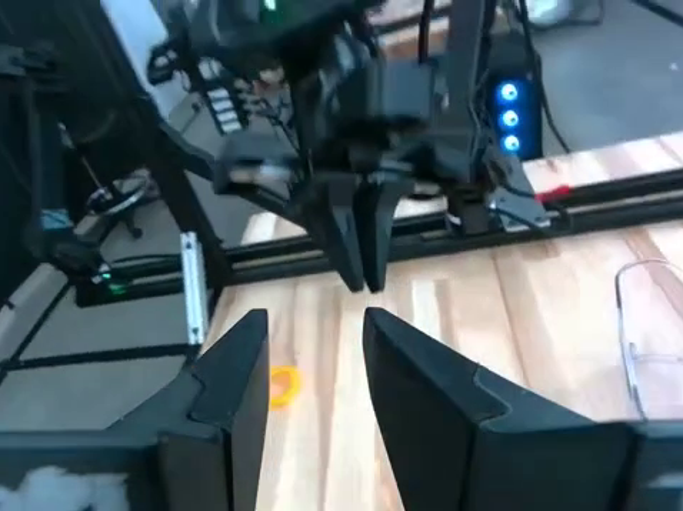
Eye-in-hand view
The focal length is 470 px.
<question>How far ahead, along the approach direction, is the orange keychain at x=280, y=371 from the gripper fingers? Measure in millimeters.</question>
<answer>356</answer>
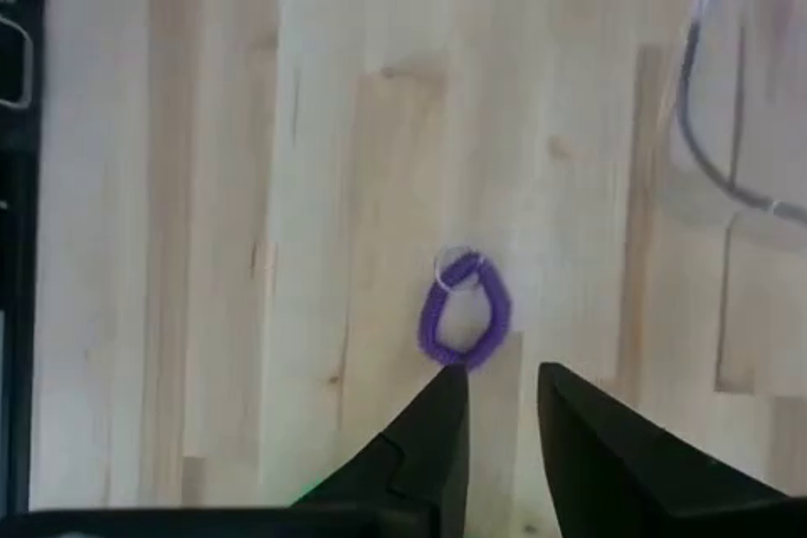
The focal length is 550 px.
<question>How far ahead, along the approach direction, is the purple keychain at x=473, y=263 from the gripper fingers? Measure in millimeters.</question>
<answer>154</answer>
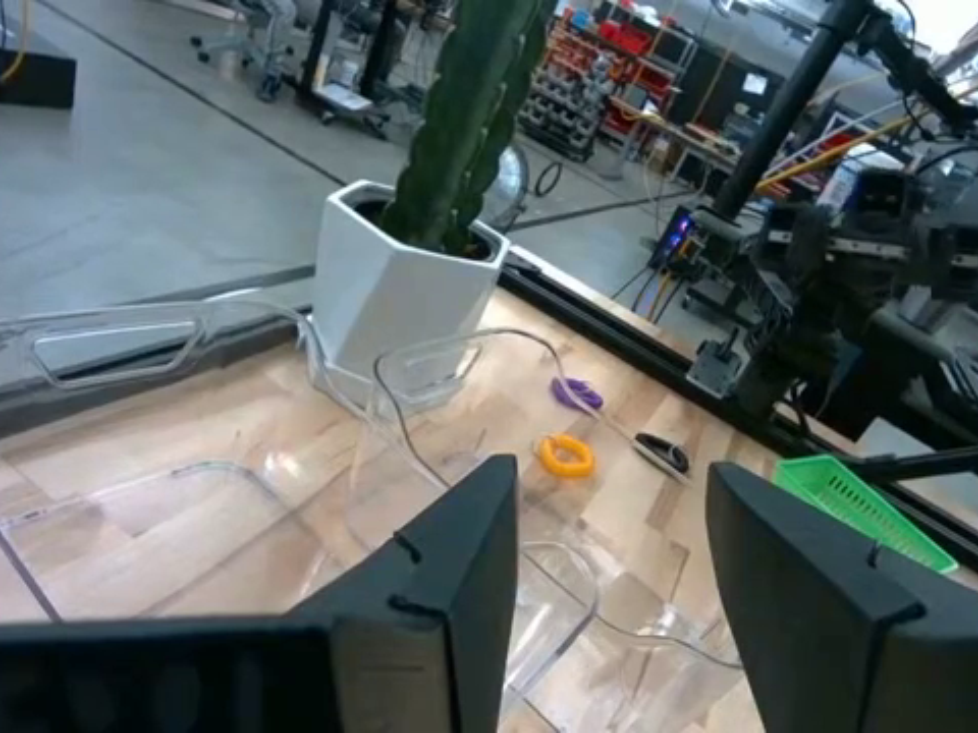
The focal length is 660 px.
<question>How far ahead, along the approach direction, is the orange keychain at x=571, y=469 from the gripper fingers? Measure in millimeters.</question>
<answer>313</answer>
